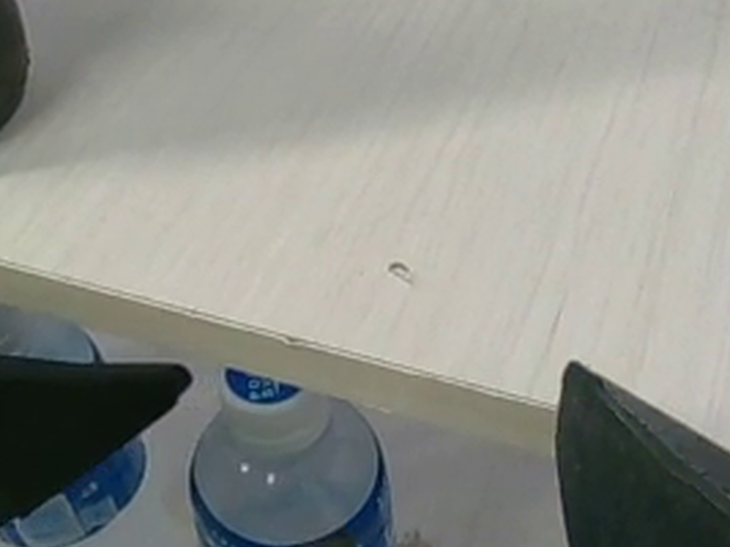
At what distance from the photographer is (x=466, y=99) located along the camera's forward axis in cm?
25.3

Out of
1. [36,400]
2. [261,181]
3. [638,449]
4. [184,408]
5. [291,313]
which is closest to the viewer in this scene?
[638,449]

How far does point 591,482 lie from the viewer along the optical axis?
0.132 metres

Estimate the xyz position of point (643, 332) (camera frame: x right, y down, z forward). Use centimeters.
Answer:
(5.1, 1.1, 20.3)

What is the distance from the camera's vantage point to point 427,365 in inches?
7.86

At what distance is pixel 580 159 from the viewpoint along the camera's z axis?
0.236 m

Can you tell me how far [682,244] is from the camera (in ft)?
0.713

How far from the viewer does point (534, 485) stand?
0.507m

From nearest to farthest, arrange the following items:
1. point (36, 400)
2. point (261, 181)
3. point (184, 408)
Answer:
point (261, 181) → point (36, 400) → point (184, 408)

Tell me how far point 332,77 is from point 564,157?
0.061 m

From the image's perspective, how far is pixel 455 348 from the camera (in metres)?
0.202

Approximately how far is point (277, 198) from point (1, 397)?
11.4cm

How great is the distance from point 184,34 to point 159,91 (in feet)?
0.080

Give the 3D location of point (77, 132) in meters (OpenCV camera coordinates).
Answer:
(-0.069, -0.034, 0.254)

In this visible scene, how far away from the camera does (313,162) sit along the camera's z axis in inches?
9.47

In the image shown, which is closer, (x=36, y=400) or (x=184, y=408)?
(x=36, y=400)

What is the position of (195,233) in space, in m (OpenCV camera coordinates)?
(-0.036, -0.009, 0.227)

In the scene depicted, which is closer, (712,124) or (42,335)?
(712,124)

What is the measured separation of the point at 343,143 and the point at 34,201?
0.071 meters

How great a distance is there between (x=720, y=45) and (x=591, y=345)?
100mm

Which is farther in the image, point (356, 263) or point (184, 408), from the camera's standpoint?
point (184, 408)

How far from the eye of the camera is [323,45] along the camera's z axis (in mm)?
271

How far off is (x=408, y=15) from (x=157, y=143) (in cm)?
7.6
